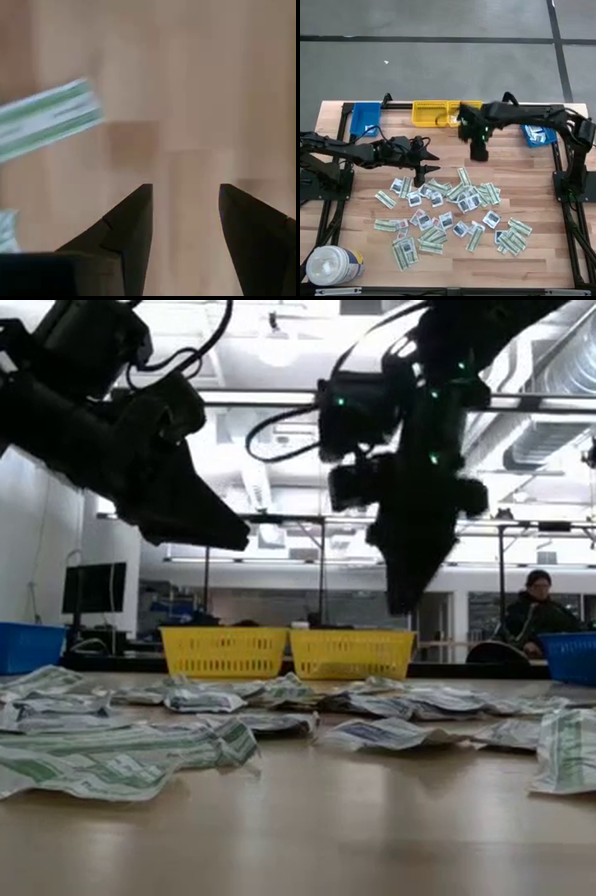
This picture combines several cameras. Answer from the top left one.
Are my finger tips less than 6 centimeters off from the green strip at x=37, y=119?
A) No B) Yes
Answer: A
